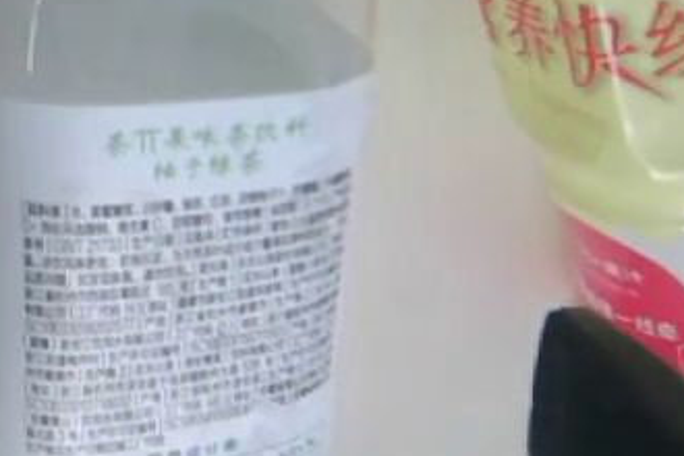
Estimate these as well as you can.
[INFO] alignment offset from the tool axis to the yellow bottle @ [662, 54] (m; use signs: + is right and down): +0.07, -0.02
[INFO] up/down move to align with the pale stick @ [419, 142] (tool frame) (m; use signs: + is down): No pale stick visible
